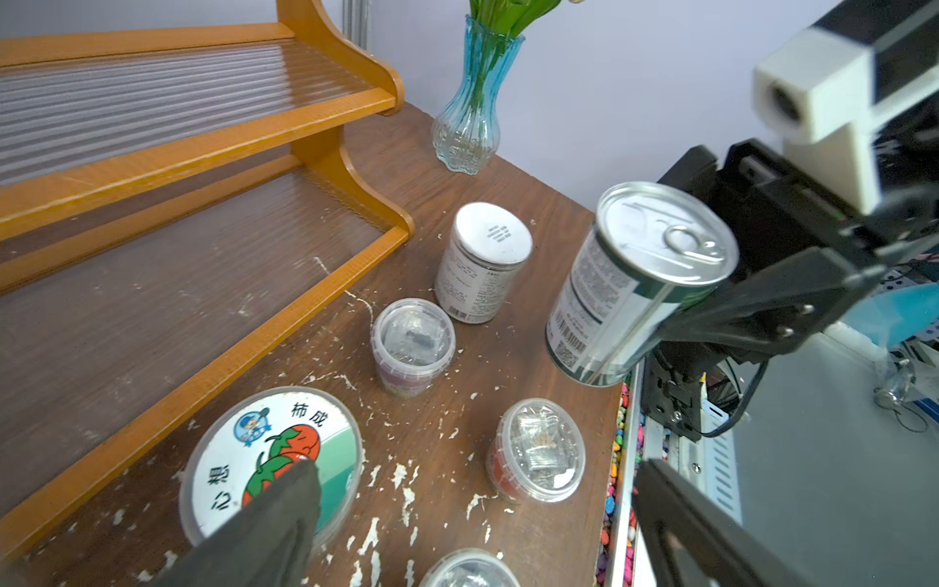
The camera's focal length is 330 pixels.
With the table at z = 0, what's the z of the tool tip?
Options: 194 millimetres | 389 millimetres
194 millimetres
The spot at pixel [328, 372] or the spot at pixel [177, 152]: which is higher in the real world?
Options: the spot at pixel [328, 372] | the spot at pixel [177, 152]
the spot at pixel [177, 152]
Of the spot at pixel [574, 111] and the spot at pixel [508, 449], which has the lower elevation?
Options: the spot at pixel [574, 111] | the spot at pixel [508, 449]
the spot at pixel [508, 449]
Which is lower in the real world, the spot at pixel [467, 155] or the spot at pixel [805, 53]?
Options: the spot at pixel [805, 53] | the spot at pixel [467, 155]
the spot at pixel [467, 155]
